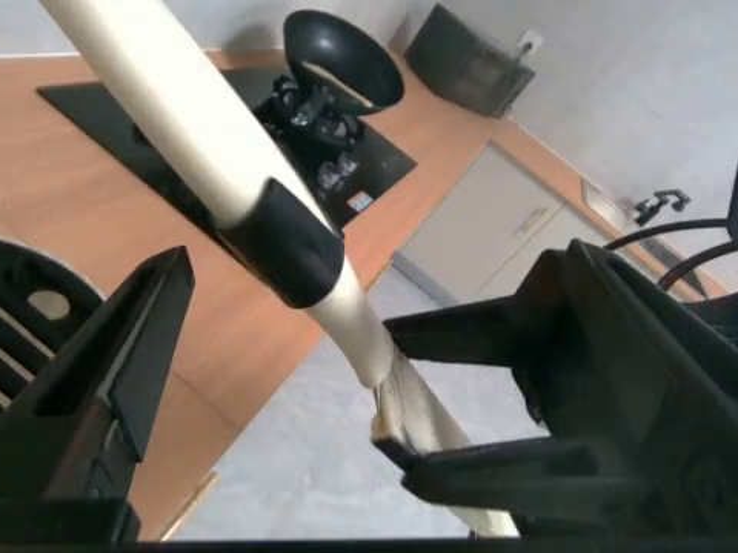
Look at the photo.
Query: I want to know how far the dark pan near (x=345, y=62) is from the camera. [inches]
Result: 42.7 in.
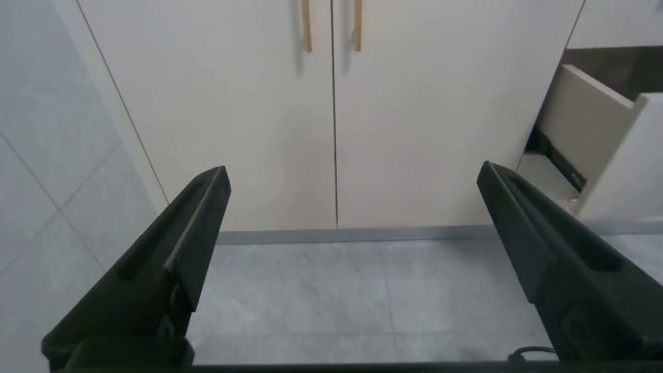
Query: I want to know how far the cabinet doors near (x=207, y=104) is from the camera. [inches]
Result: 24.5 in.
